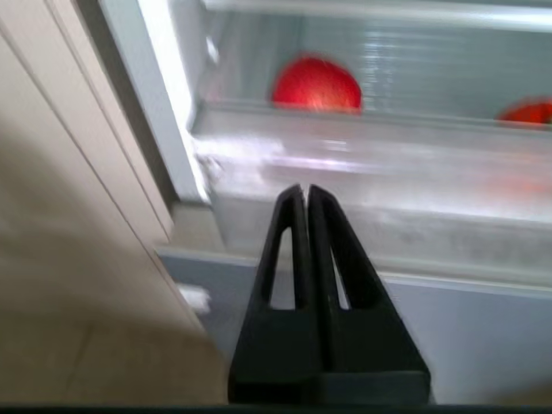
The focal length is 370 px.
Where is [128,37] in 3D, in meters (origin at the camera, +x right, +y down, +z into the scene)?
(-0.105, -0.120, 0.262)

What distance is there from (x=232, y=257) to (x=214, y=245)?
0.076 feet

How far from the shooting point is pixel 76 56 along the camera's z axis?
1.008 feet

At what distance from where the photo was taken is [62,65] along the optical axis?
1.032 ft

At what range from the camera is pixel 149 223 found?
1.724 feet

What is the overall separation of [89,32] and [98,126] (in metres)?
0.10

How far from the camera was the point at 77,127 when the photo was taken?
376 millimetres

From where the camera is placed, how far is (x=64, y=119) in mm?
367

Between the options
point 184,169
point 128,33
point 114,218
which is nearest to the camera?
point 128,33

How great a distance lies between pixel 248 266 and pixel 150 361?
2.657ft

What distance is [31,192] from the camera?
1.589 feet

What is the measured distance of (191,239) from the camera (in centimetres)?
40.5

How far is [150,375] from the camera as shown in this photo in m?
1.02

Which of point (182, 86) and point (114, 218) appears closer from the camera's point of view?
point (182, 86)

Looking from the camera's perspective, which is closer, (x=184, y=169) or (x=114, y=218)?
(x=184, y=169)

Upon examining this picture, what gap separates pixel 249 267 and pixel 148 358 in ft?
2.66

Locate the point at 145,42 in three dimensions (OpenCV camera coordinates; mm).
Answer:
(-94, -118, 266)

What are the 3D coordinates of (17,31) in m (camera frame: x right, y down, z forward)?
(-0.204, -0.138, 0.290)

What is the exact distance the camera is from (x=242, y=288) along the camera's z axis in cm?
46.1

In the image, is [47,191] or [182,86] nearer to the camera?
[182,86]

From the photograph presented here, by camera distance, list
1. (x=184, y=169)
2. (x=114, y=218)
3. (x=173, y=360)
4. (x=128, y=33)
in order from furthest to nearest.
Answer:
(x=173, y=360)
(x=114, y=218)
(x=184, y=169)
(x=128, y=33)

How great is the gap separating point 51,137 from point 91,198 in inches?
4.49

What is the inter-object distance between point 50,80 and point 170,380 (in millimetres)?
909
